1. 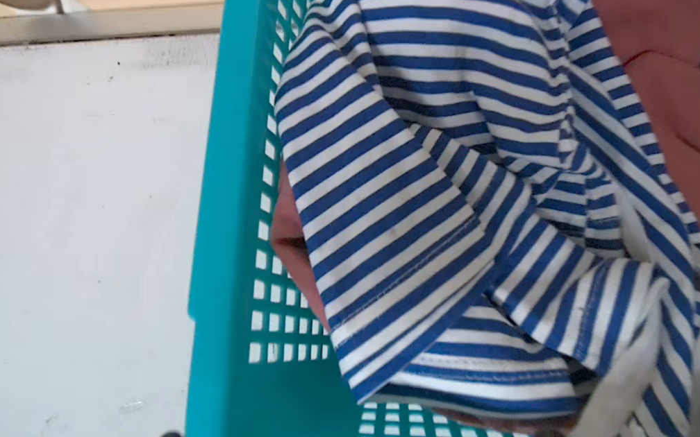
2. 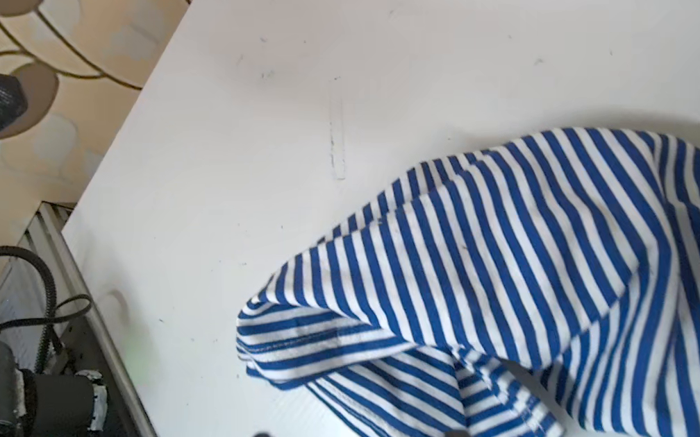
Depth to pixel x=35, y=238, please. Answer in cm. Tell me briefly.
Looks like 63.2cm.
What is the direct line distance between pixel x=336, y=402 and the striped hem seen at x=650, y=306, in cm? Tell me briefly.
16.4cm or so.
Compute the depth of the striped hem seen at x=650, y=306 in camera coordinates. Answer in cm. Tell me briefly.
Around 19.1cm.
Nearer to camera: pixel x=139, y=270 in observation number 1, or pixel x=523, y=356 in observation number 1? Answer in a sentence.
That would be pixel x=523, y=356 in observation number 1.
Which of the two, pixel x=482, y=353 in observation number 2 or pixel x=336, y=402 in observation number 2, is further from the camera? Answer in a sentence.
Pixel x=336, y=402 in observation number 2 is further away.
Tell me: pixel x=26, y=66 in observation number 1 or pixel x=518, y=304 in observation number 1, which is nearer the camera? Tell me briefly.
Going with pixel x=518, y=304 in observation number 1.
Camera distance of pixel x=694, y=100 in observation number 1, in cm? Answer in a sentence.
It's roughly 21.6cm from the lens.
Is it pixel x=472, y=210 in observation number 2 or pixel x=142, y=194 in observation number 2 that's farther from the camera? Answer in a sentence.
I think pixel x=142, y=194 in observation number 2.
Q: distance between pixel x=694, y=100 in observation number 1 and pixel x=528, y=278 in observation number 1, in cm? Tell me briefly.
~12.4cm
